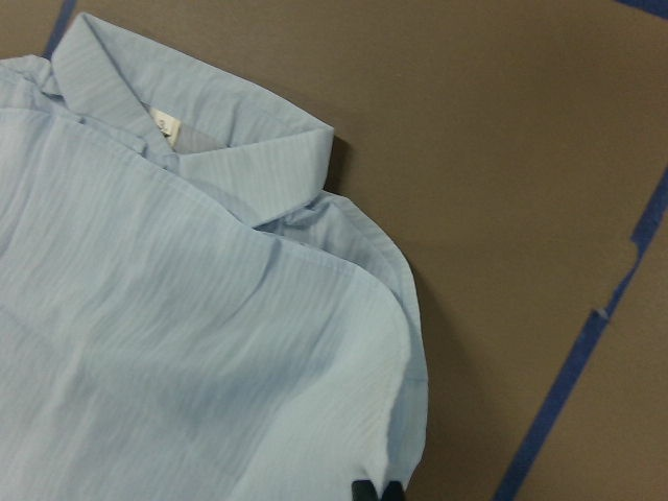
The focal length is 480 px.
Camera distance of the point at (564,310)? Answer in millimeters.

265mm

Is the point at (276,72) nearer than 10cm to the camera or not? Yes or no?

no

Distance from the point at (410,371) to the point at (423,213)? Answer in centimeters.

10.3cm

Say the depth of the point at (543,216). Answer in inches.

10.6in

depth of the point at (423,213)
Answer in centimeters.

28.4cm

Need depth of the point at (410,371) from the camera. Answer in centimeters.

21.6cm

